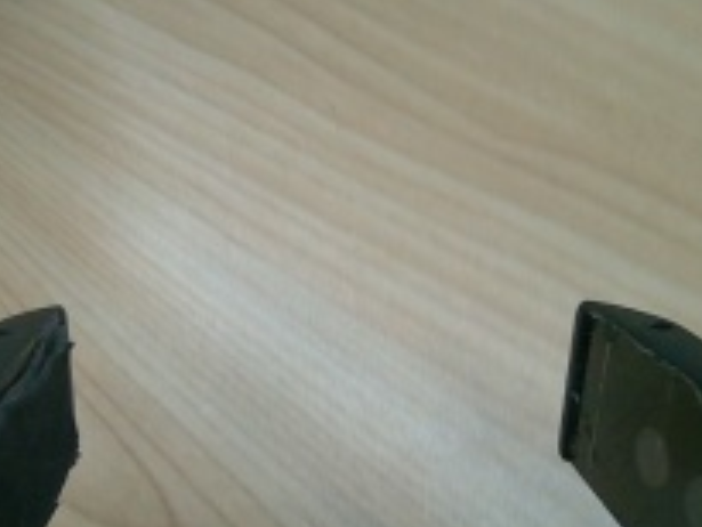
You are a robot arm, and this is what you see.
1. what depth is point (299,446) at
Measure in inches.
5.3 in
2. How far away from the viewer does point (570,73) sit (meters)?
0.208 m
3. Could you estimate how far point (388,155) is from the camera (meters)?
0.181 m
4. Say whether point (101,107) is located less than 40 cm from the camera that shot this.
Yep
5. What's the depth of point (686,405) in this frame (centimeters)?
7.9 cm
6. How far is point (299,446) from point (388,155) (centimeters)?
7.7 cm
